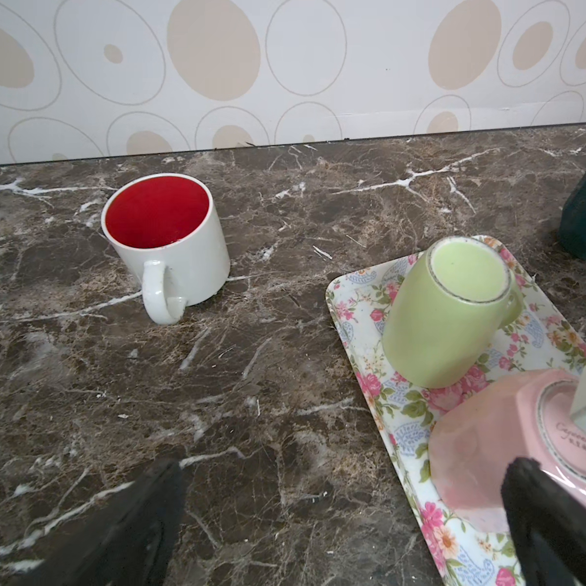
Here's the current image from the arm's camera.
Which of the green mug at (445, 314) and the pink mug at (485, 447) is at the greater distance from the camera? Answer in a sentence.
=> Of the two, the green mug at (445, 314) and the pink mug at (485, 447), the farther is the green mug.
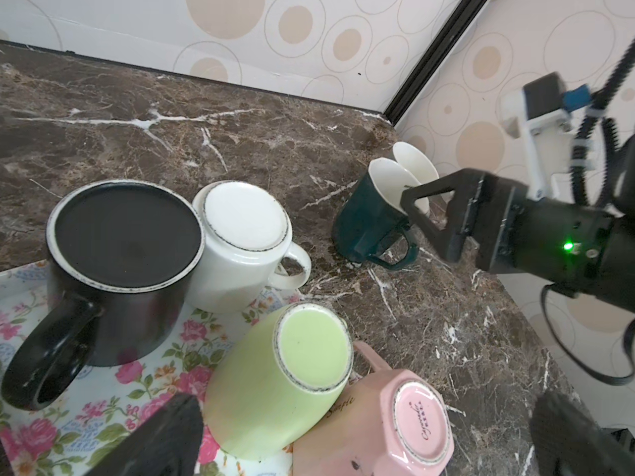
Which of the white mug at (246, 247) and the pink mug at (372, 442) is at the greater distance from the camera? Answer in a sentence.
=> Of the two, the white mug at (246, 247) and the pink mug at (372, 442), the farther is the white mug.
